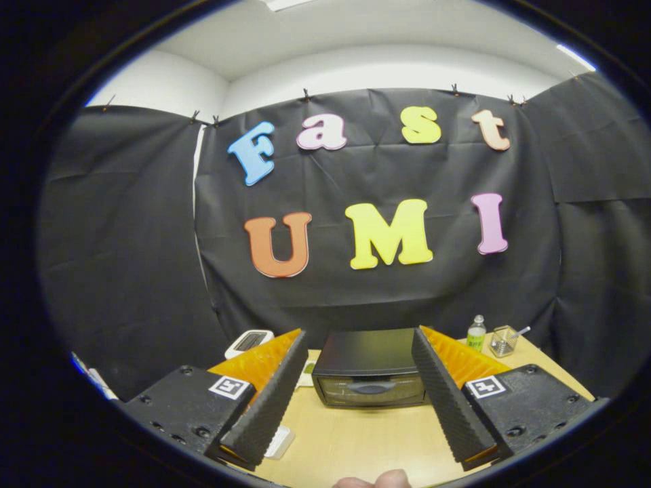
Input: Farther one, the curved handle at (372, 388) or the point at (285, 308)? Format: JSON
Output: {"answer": "point at (285, 308)"}
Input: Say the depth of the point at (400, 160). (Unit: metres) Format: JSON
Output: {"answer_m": 0.844}
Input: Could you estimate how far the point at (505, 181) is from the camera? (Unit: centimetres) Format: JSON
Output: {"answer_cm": 69.0}
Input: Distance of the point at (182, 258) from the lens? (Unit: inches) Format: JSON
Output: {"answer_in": 35.2}
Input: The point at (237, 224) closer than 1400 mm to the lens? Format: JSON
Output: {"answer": true}
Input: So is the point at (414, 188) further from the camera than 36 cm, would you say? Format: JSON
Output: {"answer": true}
